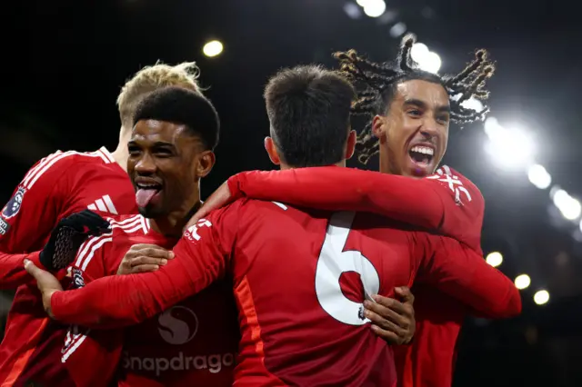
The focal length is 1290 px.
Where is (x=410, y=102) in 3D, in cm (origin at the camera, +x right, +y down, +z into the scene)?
(42, -32, 449)

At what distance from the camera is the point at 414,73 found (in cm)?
467

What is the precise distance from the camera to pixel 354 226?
10.3 ft

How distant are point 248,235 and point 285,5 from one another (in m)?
6.24

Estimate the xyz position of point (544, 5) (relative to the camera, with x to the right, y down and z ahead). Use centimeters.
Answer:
(185, -137, 942)

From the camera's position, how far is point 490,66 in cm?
491

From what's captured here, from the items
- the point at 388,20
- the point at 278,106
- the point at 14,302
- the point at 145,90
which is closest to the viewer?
the point at 278,106

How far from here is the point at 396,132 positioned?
4.57m

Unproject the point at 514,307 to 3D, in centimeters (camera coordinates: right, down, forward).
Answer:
(63, 32, 363)

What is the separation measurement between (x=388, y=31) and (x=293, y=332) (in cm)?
668

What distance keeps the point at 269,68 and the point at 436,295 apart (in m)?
6.13

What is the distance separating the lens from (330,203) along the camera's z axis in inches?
121

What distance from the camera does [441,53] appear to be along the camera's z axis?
31.9 ft

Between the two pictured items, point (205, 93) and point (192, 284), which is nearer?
point (192, 284)

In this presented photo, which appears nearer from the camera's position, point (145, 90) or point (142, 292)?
point (142, 292)

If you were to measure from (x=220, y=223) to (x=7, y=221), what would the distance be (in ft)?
4.51

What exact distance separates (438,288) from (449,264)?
15cm

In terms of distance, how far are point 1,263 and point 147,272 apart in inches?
38.4

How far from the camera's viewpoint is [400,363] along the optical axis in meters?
3.67

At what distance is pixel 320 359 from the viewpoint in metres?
2.87

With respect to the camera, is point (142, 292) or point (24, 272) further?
point (24, 272)

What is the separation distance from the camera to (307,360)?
2.87 meters

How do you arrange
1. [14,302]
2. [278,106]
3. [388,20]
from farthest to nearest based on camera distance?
[388,20] > [14,302] > [278,106]
